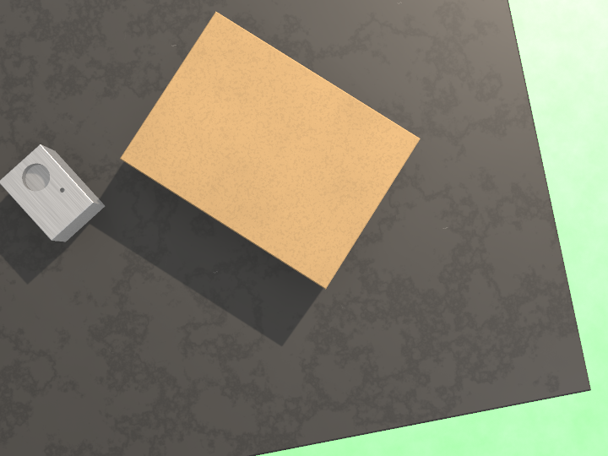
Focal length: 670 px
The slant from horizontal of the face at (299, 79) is 0 degrees.
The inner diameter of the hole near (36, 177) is 2.4 centimetres.
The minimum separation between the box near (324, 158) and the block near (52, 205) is 4.3 centimetres.
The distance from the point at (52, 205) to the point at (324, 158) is 23.5 centimetres.
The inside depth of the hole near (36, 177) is 0.7 centimetres.
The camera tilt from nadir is 3 degrees.
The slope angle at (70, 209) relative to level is 0 degrees.
